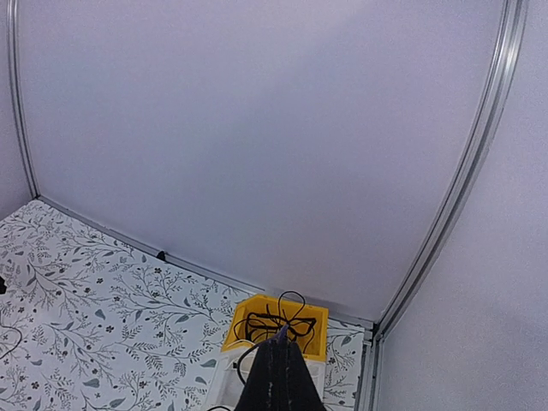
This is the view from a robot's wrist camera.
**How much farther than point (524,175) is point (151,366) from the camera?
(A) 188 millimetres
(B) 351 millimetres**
(A)

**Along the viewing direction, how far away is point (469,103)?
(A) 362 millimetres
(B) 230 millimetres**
(A)

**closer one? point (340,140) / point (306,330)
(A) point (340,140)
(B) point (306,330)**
(A)

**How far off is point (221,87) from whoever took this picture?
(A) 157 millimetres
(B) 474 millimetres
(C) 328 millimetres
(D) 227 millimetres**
(B)

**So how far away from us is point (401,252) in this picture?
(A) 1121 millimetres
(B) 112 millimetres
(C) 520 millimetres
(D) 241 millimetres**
(C)

